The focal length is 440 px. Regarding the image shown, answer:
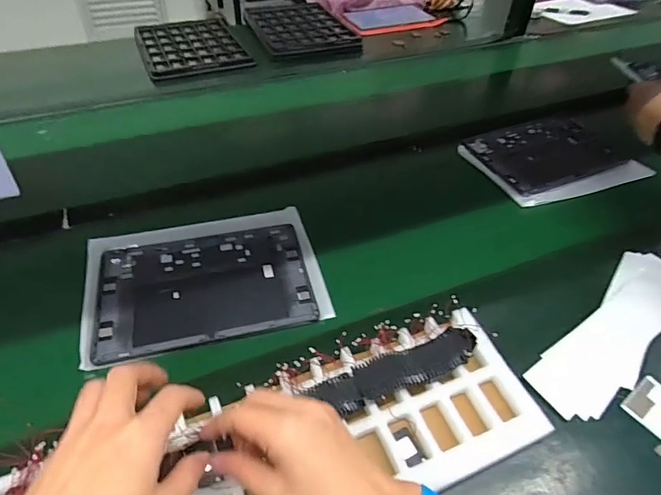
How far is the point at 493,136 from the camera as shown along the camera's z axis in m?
0.800

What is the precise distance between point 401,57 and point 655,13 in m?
0.921

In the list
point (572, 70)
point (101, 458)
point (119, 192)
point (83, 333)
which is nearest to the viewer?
point (101, 458)

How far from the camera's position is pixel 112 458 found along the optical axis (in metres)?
0.245

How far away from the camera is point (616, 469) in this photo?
41.6cm

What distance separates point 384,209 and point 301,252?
0.822 feet

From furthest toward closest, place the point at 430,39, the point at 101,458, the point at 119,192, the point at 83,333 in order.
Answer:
1. the point at 430,39
2. the point at 119,192
3. the point at 83,333
4. the point at 101,458

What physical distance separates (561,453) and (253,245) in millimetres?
424

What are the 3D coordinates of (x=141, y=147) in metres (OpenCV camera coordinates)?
(-0.328, -0.174, 0.766)

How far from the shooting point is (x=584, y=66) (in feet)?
5.335

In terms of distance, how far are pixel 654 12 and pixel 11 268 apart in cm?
180.1

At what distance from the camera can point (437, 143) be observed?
0.773 m

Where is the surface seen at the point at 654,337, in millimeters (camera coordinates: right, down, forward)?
(370, 104, 505)

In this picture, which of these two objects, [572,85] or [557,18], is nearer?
[557,18]

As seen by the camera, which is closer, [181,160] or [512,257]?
[512,257]

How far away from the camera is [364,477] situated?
11.75 inches

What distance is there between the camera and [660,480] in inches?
16.33

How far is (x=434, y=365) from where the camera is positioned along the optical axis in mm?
441

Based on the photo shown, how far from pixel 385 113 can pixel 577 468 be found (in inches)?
31.91

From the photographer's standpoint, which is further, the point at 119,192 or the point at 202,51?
the point at 202,51

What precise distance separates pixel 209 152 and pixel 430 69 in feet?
2.044

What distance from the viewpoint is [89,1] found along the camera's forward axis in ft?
6.891

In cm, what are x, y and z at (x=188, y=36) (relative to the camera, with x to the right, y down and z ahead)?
(-35.1, -52.2, 109.0)
